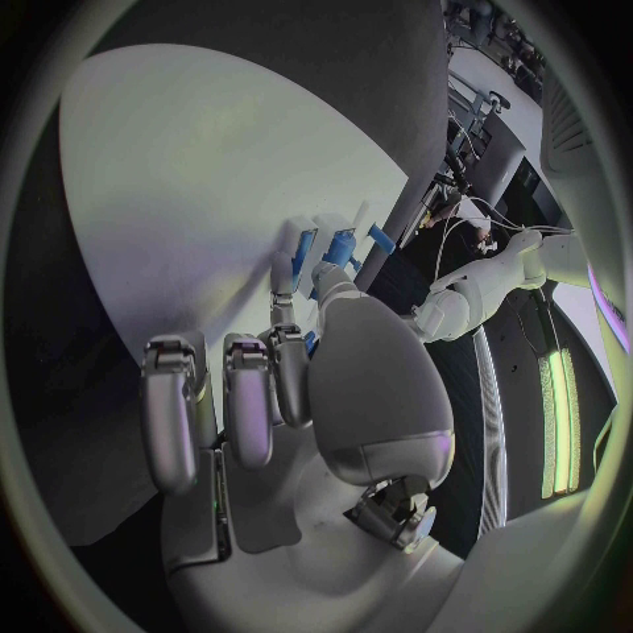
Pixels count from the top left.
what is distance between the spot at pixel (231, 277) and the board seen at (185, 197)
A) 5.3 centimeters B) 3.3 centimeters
A
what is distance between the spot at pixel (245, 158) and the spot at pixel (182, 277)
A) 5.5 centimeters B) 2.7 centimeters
A
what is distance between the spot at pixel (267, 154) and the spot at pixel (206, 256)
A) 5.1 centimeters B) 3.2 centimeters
A
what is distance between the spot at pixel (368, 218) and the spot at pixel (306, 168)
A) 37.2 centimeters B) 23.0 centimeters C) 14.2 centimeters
C
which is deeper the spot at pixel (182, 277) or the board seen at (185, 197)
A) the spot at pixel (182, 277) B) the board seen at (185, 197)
A
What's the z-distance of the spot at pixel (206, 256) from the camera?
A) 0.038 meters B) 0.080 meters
B
